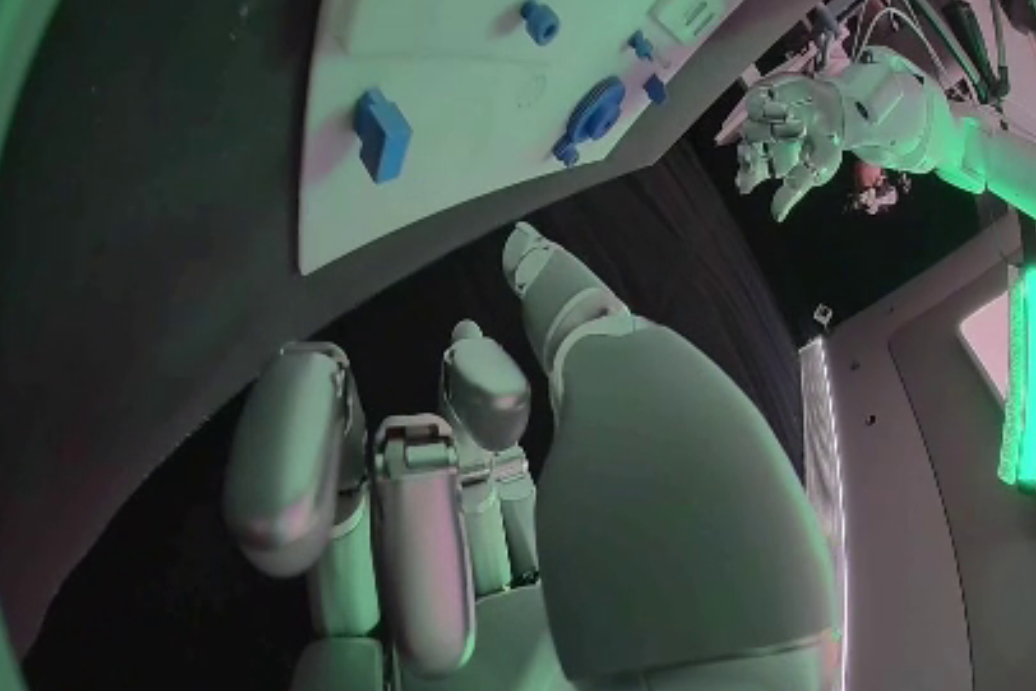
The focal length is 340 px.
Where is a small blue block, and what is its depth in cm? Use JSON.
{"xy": [381, 133], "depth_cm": 10.2}
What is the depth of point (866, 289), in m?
2.30
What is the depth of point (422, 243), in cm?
25.7
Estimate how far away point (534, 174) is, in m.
0.31
